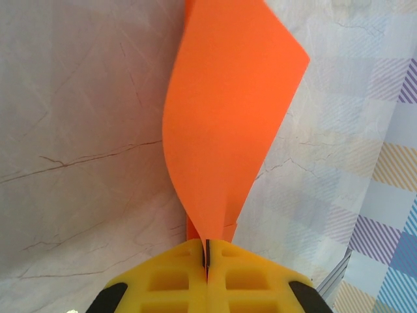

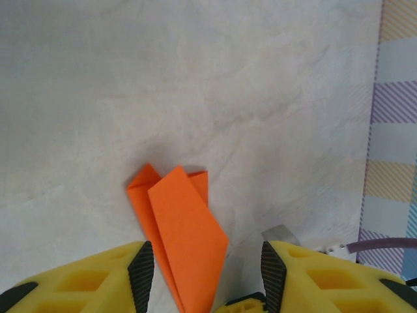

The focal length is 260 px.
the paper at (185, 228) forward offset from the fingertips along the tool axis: 3.0 in
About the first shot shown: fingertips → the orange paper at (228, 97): 3.0 in
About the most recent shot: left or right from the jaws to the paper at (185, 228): left
